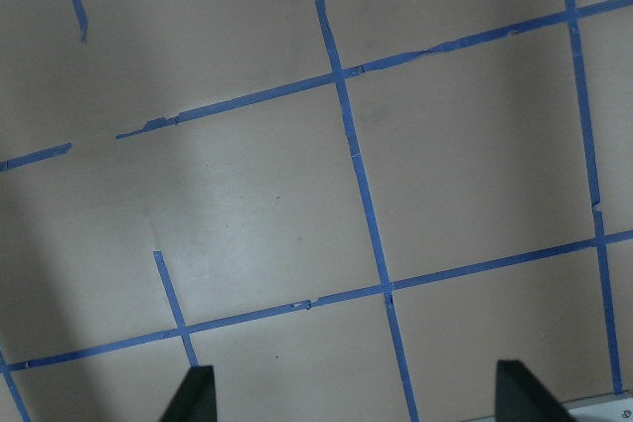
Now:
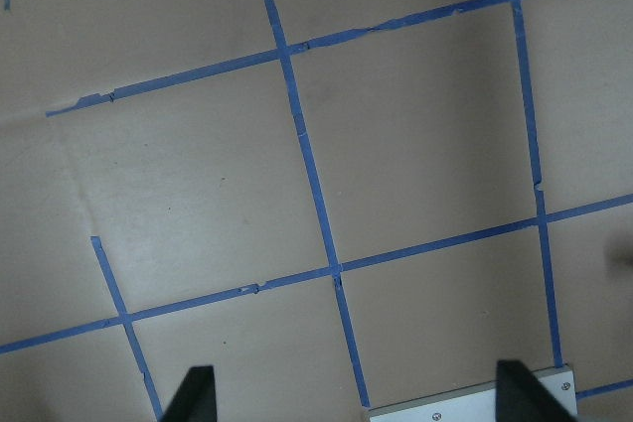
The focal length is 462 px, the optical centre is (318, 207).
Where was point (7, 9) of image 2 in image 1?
[83, 41]
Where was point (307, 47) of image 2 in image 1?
[362, 70]
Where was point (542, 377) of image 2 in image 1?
[600, 403]
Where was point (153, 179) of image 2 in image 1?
[213, 197]
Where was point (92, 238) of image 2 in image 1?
[155, 253]
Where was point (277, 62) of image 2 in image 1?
[332, 85]
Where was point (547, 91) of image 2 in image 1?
[605, 110]
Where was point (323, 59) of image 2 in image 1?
[377, 81]
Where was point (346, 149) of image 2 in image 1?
[398, 169]
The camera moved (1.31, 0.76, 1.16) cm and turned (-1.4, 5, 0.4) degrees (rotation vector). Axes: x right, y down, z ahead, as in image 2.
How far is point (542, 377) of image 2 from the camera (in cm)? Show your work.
Match in image 1: (600, 403)
Lens distortion: small
With the camera's turn undone = (600, 403) rotated by (1.4, -5, -0.4) degrees = (546, 379)
Parallax in x = 546 − 542 = 4 px, too small to triangulate
Depth by eye ≈ 55.6 cm
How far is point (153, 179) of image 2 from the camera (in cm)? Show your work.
Match in image 1: (213, 197)
Lens distortion: small
With the camera's turn undone = (213, 197) rotated by (1.4, -5, -0.4) degrees = (169, 186)
Parallax in x = 169 − 153 = 16 px
Pixels from centre = 169 − 318 = -149 px
Depth = (focal length × move right − pixels from centre × move ahead) / parallax = (462 × 1.31 − (-149) × 1.16) / 16 = (605.22 − (-172.84)) / 16 = 778.06 / 16 = 48.6 cm
